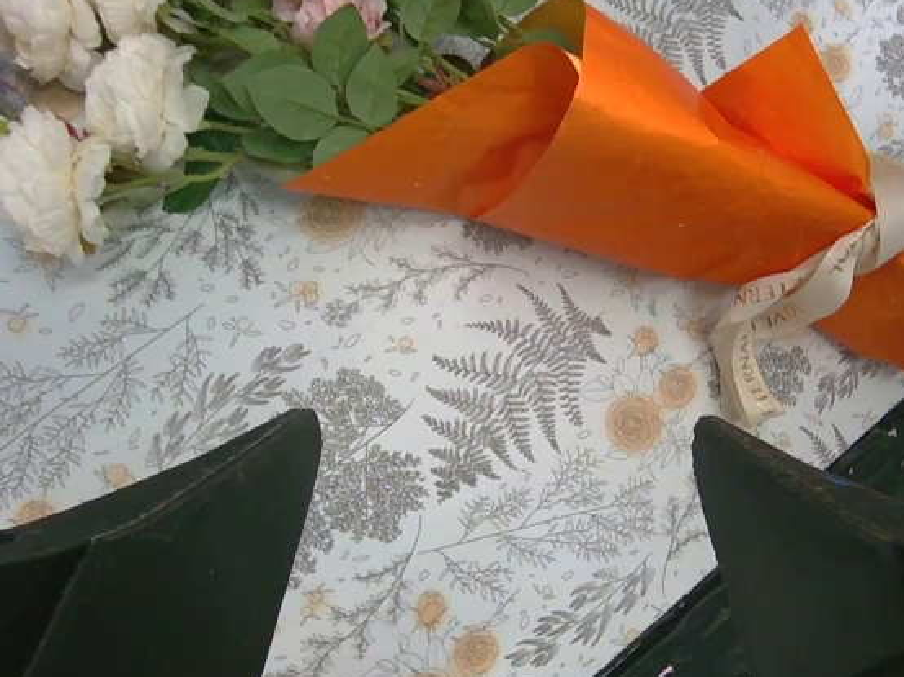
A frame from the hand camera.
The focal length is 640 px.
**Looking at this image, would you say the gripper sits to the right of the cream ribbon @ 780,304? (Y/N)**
N.

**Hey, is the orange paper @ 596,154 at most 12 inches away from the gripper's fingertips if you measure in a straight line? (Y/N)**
Y.

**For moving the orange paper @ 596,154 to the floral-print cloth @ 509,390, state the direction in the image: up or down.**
down

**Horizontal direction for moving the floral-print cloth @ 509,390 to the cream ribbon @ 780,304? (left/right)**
right

